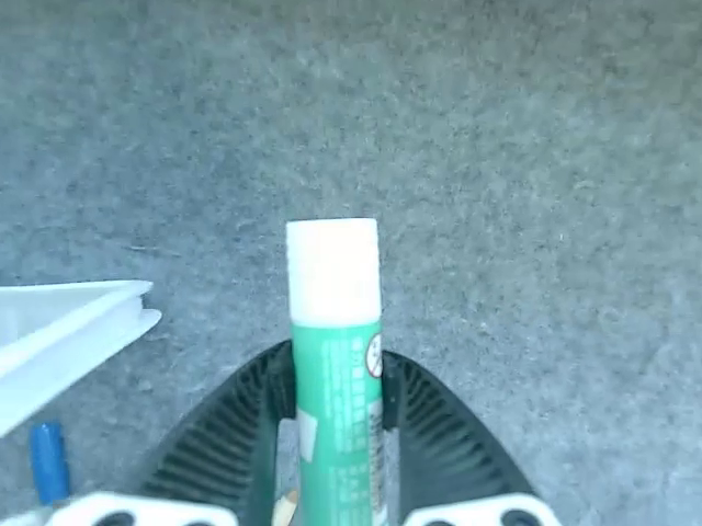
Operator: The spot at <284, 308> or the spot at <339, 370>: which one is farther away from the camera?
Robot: The spot at <284, 308>.
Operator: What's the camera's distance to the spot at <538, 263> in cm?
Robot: Around 23.9 cm.
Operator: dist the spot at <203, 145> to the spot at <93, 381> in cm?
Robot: Around 12.7 cm.
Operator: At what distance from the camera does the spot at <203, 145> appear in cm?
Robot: Around 25.3 cm.
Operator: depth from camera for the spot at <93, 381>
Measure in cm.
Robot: Around 23.8 cm.
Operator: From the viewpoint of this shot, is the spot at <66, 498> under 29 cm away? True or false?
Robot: True.
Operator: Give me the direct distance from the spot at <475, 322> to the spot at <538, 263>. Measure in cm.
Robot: Around 4.2 cm.
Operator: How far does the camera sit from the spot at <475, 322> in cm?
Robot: Around 23.6 cm.
